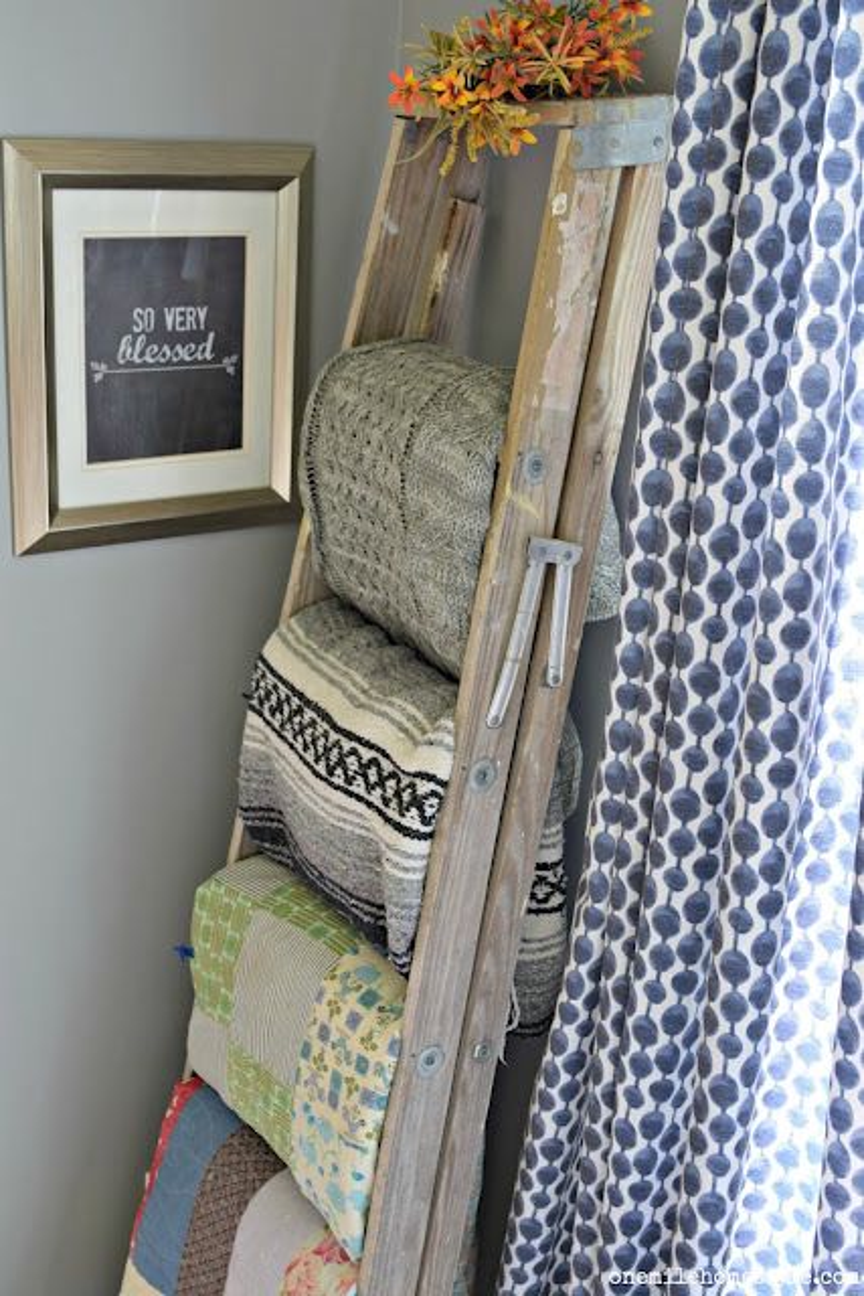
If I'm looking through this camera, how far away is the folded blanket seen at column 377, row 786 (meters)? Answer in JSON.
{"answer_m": 2.527}

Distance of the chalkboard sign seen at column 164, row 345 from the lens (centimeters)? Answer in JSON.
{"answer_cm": 283.2}

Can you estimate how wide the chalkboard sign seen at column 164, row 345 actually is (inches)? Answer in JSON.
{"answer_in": 7.0}

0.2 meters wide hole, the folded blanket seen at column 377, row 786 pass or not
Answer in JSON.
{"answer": false}

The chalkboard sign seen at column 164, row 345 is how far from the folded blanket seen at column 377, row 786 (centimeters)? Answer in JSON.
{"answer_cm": 62.4}

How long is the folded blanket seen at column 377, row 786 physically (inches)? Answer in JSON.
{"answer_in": 19.1}

